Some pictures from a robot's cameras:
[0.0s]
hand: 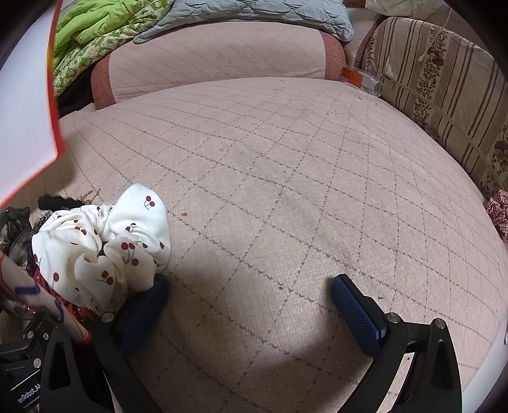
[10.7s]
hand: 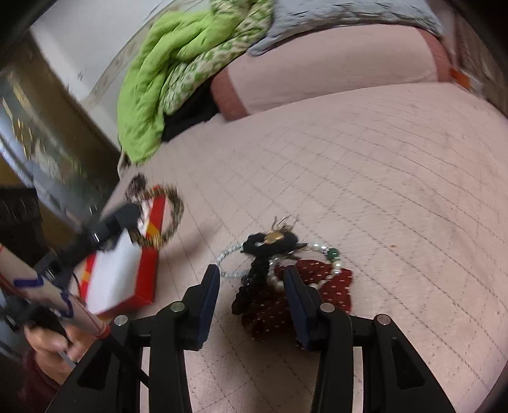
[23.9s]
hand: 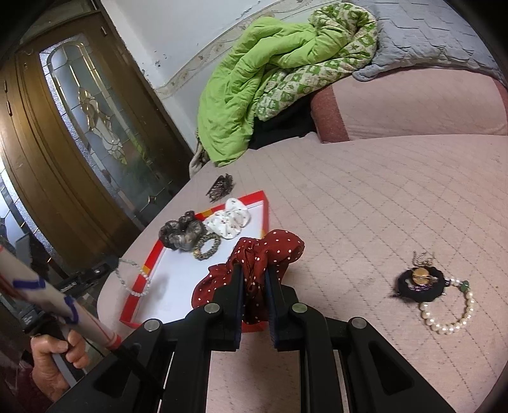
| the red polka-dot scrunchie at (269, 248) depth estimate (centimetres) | 12.9 |
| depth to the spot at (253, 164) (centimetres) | 57.9 |
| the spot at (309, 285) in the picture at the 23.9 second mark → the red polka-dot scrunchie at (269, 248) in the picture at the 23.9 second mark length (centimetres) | 11.6 |
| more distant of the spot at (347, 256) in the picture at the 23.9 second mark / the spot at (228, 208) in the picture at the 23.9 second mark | spot at (228, 208) in the picture at the 23.9 second mark |
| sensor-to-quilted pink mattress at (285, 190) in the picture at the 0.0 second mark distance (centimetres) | 15.3 |
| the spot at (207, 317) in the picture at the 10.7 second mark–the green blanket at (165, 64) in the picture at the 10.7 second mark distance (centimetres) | 78.8 |
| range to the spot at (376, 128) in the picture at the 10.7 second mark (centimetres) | 24.0 |
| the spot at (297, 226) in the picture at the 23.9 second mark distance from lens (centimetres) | 30.2 |
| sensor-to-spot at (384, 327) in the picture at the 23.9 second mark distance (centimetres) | 13.2 |
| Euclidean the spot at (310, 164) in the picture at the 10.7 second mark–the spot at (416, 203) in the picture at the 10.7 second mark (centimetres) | 15.4 |
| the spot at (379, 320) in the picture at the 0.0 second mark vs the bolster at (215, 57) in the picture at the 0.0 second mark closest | spot at (379, 320) in the picture at the 0.0 second mark |
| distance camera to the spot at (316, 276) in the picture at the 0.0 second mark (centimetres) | 11.0 |
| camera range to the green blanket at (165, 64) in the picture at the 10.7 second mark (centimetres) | 48.9 |
